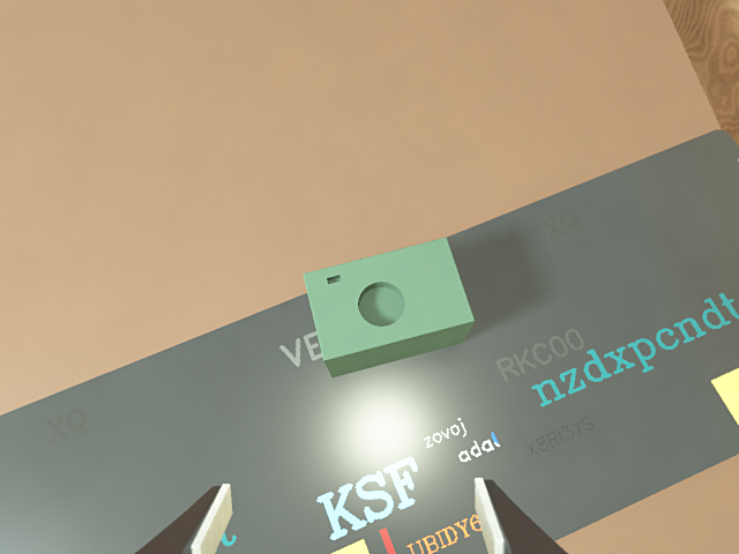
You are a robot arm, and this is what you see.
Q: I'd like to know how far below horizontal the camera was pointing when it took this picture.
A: 70°.
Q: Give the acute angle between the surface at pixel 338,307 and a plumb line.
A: 90°.
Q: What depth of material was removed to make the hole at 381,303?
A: 0.4 inches.
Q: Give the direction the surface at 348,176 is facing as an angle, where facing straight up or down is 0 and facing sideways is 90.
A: 0°.
